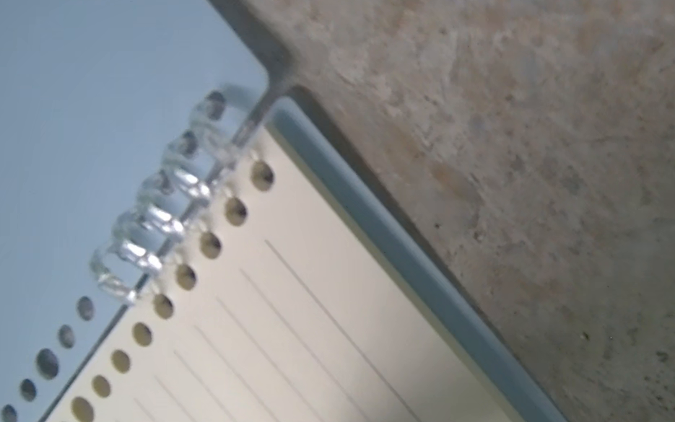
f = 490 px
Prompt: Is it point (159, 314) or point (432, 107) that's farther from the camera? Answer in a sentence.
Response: In terms of distance to the camera, between point (159, 314) and point (432, 107) the larger belongs to point (159, 314).

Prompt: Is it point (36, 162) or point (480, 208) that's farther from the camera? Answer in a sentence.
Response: In terms of distance to the camera, between point (36, 162) and point (480, 208) the larger belongs to point (36, 162).

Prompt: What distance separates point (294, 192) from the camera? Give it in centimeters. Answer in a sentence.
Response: The image puts point (294, 192) at a depth of 10.6 cm.

